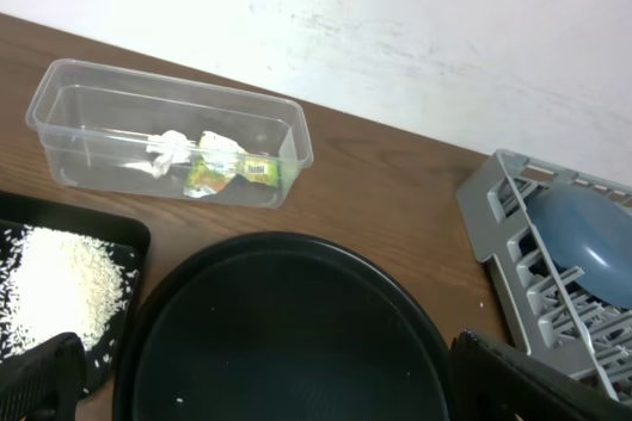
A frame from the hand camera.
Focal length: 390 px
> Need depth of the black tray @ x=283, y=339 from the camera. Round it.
I'd say 0.42m.
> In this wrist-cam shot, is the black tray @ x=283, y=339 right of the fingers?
yes
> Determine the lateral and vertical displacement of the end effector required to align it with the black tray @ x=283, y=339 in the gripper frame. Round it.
It's 0.02m right and 0.23m down in the gripper's frame.
